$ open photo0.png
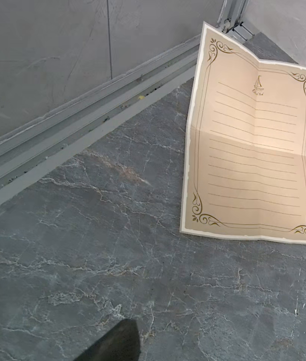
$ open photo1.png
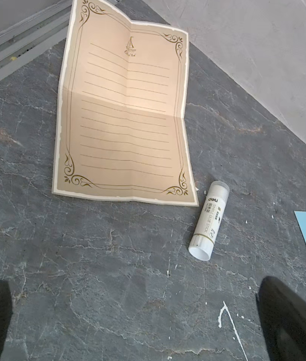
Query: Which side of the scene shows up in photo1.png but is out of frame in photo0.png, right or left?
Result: right
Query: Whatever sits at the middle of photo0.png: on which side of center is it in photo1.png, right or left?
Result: left
